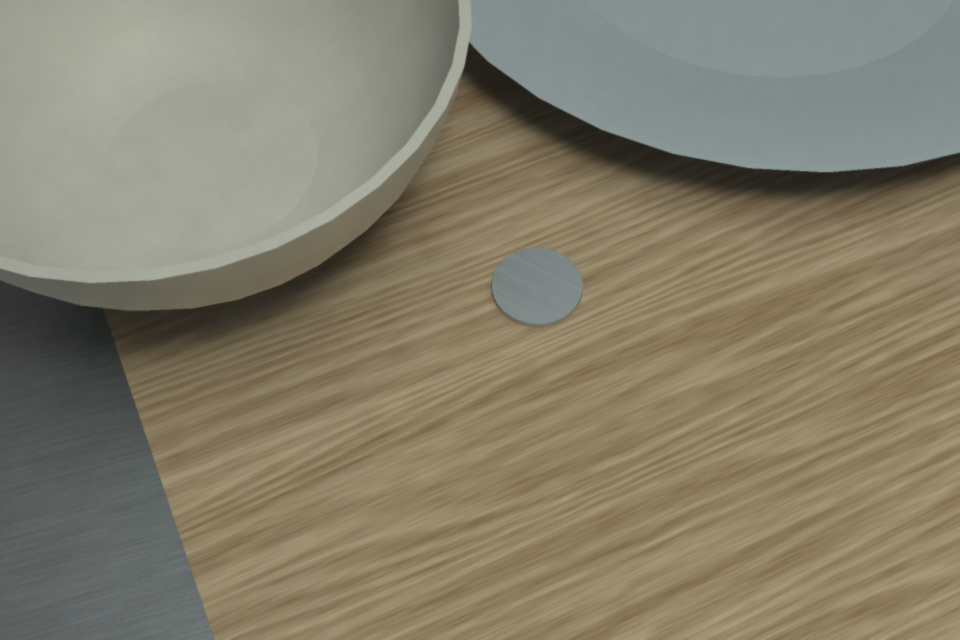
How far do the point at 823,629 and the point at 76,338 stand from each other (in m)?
0.205

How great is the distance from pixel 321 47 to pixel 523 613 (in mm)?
180

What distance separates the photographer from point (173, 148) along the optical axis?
33.1cm

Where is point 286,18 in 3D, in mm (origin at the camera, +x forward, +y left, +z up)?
(344, 59, 93)

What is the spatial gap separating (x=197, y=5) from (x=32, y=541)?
0.554 feet

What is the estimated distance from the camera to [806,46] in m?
0.347

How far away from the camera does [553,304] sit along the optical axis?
30.3 cm

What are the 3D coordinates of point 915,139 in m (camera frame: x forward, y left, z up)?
(0.308, -0.120, 0.050)

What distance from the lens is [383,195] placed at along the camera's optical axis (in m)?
0.260

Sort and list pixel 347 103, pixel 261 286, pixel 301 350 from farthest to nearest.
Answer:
1. pixel 347 103
2. pixel 301 350
3. pixel 261 286

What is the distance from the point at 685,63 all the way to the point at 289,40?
12.2 centimetres

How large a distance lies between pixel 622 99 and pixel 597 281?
2.16 inches

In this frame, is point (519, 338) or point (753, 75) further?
point (753, 75)

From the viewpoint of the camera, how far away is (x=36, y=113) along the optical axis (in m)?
0.326

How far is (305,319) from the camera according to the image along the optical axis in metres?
0.304

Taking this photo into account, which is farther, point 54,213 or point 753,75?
point 753,75

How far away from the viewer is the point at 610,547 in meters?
0.270

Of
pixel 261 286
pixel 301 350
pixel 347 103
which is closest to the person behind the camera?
pixel 261 286

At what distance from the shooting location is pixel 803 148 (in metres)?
0.307

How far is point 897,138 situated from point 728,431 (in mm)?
97

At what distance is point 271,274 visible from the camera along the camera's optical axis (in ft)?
0.845

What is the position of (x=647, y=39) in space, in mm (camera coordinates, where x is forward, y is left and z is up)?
(350, -52, 88)
